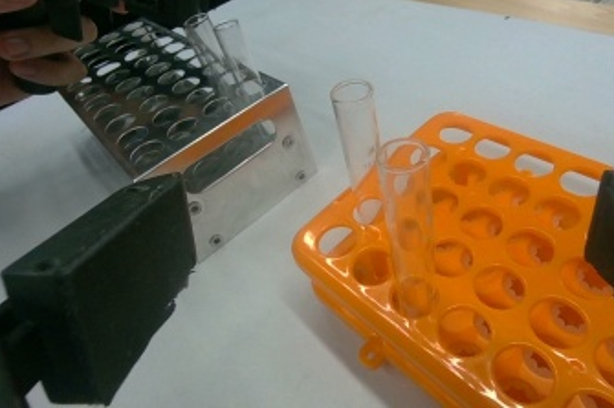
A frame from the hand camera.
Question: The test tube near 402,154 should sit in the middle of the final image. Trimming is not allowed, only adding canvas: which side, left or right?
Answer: Right.

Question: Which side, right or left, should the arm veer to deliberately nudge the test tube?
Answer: Right.

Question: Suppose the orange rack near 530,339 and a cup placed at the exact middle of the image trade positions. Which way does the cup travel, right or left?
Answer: Right.

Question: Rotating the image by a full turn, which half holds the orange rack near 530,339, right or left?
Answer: Right.

